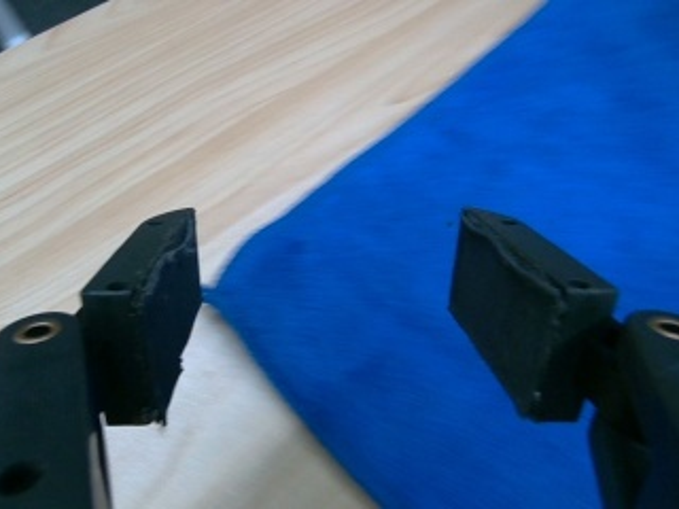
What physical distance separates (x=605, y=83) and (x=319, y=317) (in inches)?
6.96

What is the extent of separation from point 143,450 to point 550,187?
0.593ft

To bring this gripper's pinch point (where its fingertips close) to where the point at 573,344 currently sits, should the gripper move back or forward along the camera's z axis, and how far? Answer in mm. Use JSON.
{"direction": "back", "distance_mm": 31}

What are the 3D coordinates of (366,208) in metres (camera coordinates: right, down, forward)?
(0.010, -0.019, 0.189)

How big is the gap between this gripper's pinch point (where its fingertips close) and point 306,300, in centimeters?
5.9

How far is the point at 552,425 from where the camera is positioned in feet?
0.49

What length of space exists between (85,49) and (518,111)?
23.1 cm

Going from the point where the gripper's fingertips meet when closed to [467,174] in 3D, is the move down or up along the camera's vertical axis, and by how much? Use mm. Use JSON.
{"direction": "up", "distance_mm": 35}

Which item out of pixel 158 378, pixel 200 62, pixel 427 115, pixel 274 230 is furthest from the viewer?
pixel 200 62

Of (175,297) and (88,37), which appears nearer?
(175,297)

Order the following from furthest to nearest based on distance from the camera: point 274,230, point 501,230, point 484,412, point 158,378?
point 274,230
point 484,412
point 501,230
point 158,378

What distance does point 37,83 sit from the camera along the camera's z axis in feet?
0.76

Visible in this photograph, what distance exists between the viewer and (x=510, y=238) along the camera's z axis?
0.315ft

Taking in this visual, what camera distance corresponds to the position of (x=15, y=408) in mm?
54

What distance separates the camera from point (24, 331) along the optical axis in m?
0.07

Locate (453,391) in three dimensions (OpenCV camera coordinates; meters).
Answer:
(0.036, 0.044, 0.153)

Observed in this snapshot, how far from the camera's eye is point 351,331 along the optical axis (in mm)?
162

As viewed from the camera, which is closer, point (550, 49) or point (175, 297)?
point (175, 297)

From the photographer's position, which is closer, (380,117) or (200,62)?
(380,117)

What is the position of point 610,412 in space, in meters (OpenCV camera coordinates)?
(0.042, 0.025, 0.076)

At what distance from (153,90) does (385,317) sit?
6.53 inches

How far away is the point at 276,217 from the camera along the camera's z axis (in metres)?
0.19

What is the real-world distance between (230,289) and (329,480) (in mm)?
74

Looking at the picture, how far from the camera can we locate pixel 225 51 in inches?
9.55

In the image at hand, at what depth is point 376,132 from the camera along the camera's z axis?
211mm

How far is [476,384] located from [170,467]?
0.10 m

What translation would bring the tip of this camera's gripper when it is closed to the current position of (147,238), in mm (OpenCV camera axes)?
(-39, -5, -21)
